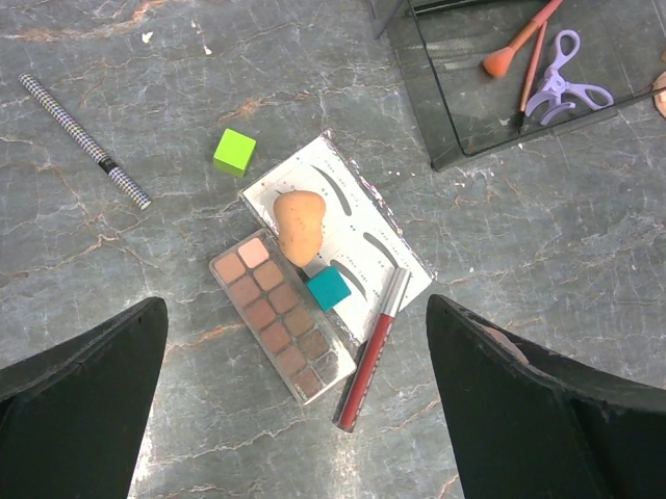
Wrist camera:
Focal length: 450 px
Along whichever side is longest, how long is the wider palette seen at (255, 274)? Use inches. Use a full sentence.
At full length, the wider palette seen at (255, 274) measures close to 5.1 inches.
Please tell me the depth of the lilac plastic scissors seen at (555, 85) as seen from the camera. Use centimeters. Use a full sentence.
Relative to the camera, the lilac plastic scissors seen at (555, 85) sits at a depth of 39.4 centimeters.
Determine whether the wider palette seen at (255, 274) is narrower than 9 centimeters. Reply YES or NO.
YES
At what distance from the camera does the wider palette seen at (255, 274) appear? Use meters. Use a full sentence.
The wider palette seen at (255, 274) appears at a camera distance of 0.341 meters.
